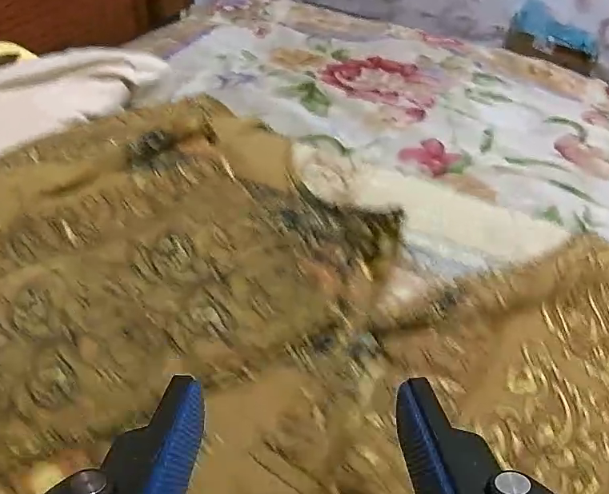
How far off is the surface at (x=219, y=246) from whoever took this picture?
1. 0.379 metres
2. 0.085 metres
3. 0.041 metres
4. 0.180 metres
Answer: 4
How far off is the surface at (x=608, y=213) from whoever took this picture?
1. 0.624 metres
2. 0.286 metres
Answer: 1
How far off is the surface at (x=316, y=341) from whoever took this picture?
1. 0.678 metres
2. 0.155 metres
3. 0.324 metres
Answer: 2
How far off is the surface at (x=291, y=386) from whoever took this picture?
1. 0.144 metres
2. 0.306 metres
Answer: 1
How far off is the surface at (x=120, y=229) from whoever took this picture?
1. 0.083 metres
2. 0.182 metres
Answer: 2
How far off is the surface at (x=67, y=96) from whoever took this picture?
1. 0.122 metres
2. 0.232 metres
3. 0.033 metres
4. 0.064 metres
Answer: 2
